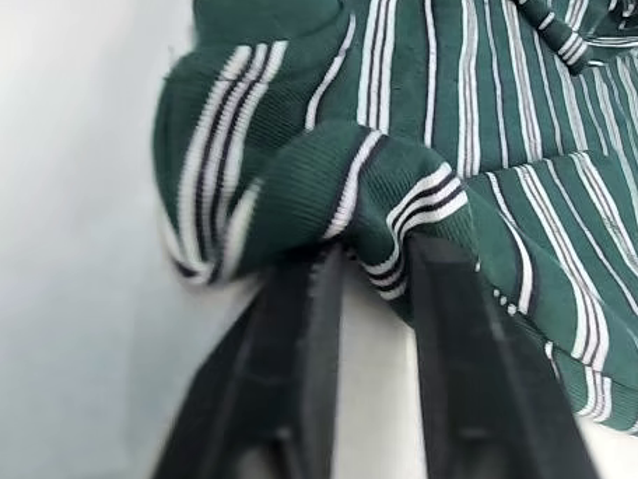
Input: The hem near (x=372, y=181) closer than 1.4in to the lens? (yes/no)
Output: No
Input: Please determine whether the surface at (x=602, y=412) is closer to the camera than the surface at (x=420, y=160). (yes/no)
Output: No
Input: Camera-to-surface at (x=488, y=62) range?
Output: 7.2in
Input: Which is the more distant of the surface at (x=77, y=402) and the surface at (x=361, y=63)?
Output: The surface at (x=361, y=63)
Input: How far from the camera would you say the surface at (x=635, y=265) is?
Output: 7.1in
